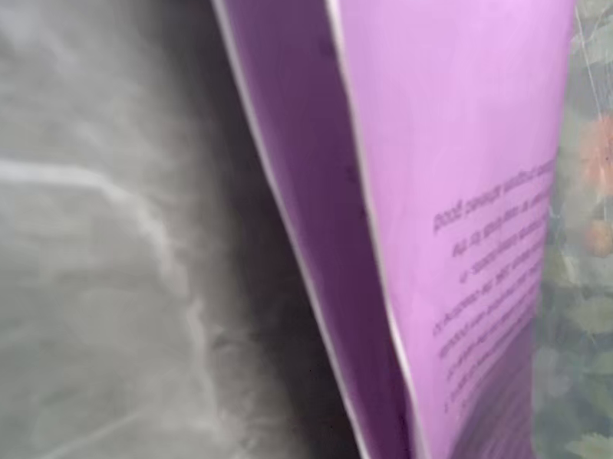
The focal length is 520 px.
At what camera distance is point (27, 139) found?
0.059 meters

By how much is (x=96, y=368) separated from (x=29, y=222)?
0.64 inches

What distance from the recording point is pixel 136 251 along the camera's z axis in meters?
0.065

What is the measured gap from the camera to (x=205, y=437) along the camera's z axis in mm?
71

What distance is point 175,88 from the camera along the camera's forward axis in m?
0.067

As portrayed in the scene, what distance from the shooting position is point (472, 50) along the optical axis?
0.081 meters

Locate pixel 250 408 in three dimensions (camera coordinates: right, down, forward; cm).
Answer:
(-0.8, 2.6, 7.7)

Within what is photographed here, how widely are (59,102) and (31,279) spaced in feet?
0.057

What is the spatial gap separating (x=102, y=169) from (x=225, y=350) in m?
0.027

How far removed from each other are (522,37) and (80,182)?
7.7 cm

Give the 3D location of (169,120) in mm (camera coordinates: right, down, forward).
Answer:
(-16, -11, 67)

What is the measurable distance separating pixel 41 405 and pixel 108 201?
0.022 meters

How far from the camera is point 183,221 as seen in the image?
2.73 inches

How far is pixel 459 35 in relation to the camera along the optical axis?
0.078m

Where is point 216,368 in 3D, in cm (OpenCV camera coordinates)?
(-1.2, 1.9, 7.3)

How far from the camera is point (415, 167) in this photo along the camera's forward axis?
0.074 m

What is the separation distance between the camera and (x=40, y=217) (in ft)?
0.192
